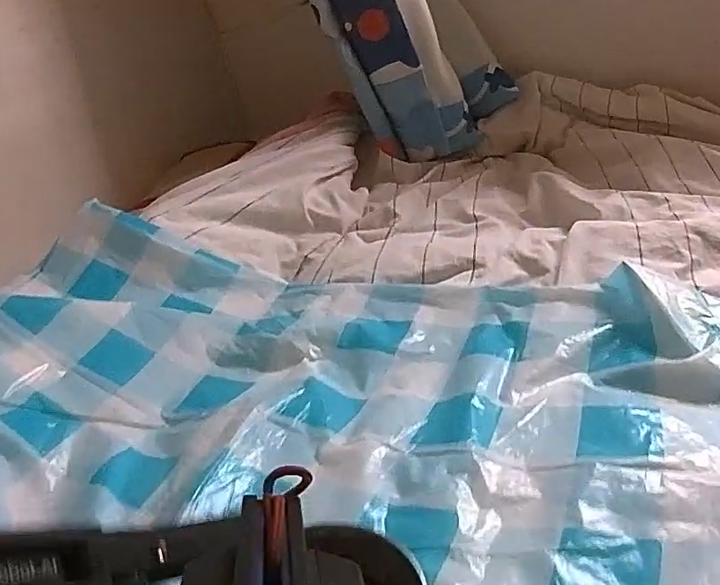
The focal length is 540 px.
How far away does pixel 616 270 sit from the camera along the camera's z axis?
0.43 m

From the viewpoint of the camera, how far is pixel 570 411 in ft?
1.11

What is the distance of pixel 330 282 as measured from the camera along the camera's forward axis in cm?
60.2

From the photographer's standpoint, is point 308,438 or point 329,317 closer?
point 308,438

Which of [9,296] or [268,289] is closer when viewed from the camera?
[9,296]

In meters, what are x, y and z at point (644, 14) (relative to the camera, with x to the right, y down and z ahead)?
(0.524, -0.513, 0.783)

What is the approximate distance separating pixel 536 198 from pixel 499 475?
0.51 metres

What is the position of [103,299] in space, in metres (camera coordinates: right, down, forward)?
(-0.282, 0.002, 0.553)

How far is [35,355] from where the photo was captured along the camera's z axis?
439 mm

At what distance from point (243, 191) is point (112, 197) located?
1.142ft

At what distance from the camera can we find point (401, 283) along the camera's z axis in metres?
0.57

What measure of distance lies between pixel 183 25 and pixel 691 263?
1.11 meters

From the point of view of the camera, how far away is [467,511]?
10.82 inches

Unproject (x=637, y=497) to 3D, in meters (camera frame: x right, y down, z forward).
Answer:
(0.156, 0.102, 0.253)

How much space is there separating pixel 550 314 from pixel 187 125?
90.0 centimetres

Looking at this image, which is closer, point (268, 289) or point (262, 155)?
point (268, 289)

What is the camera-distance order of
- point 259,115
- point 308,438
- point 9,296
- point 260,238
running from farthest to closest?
point 259,115 > point 260,238 > point 9,296 > point 308,438

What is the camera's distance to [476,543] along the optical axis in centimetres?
25.4

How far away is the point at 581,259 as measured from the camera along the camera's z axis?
1.674 feet

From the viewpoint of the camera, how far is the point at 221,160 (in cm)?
92.1

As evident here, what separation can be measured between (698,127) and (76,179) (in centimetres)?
105.4

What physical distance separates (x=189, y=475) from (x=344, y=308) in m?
0.24

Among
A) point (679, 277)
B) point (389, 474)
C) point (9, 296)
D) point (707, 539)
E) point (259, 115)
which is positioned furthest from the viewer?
point (259, 115)
